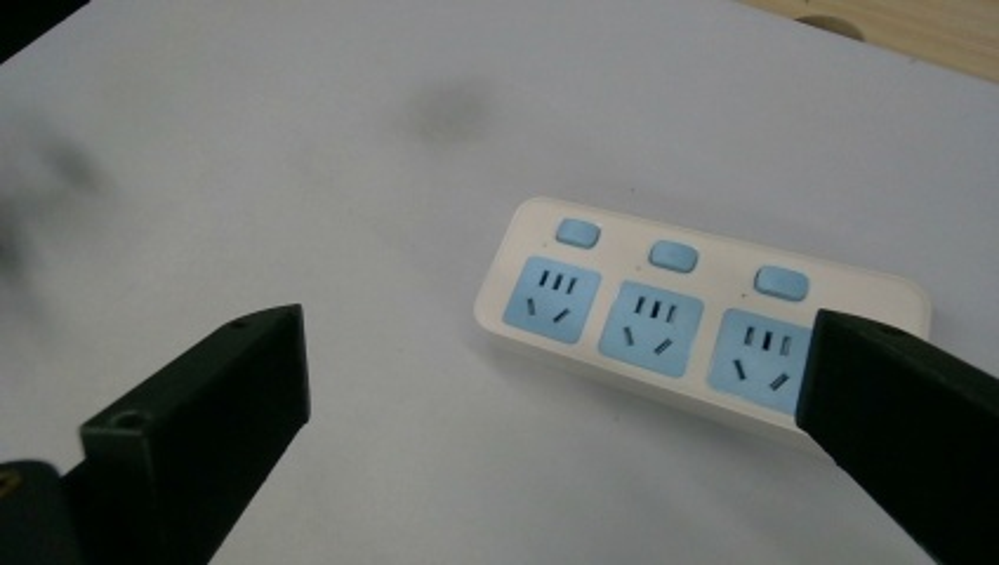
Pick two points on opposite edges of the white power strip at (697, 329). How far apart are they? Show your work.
Actual size ≈ 7.1 cm
Opposite edges: (674, 403), (726, 239)
Size in pixels = √((726 − 674)² + (403 − 239)²) = 172 px
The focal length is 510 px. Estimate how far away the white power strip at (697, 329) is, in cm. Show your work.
Depth = focal length × actual size ÷ size in pixels = 510 × 7.1 ÷ 172 = 21.1 cm
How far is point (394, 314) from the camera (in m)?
0.262
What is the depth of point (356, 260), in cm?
28.2
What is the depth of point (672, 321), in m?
0.201
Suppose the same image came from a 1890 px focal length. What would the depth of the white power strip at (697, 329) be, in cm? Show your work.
Depth = focal length × actual size ÷ size in pixels = 1890 × 7.1 ÷ 172 = 78.0 cm
